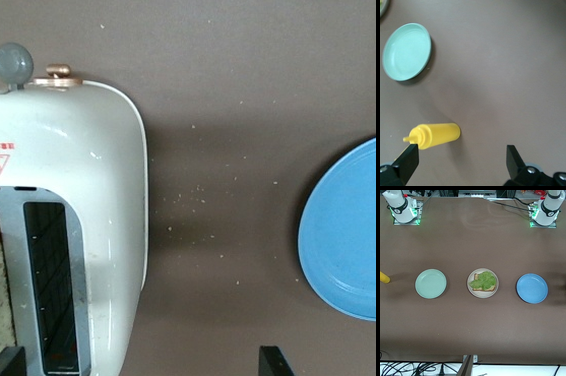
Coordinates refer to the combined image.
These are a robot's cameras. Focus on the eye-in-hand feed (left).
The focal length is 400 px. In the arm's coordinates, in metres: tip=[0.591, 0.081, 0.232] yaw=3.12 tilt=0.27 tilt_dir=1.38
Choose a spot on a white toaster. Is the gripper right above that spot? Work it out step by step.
White toaster: at (44, 242)
Spot straight below the gripper: (168, 184)
Error right in the image ≈ -0.078 m
Error up in the image ≈ 0.002 m
Image right, in the arm's axes = (cos(yaw), sin(yaw)) = (cos(3.12), sin(3.12)) = (-1.000, 0.022)
Image up, in the arm's axes = (-sin(yaw), cos(yaw)) = (-0.022, -1.000)
Move = error right × image right + error up × image up = -0.078 × (-1.000, 0.022) + 0.002 × (-0.022, -1.000) = (0.078, -0.004) m
New position = tip + move = (0.591, 0.081) + (0.078, -0.004) = (0.669, 0.077) m
Length of the move = √(0.078² + (-0.004)²) = 0.078 m
Lined up (within 0.02 m)? 0.078 ≥ 0.02, so no
